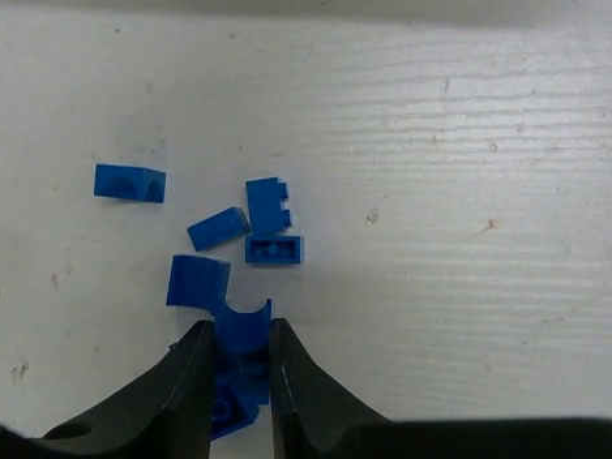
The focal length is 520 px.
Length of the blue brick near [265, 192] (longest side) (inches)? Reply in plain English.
The physical length of the blue brick near [265, 192] comes to roughly 0.6 in.
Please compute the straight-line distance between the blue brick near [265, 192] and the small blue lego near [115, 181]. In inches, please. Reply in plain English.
Measured in 3D, the distance from the blue brick near [265, 192] to the small blue lego near [115, 181] is 1.7 in.
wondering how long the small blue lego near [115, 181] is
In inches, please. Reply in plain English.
Physically, the small blue lego near [115, 181] is about 0.8 in in length.
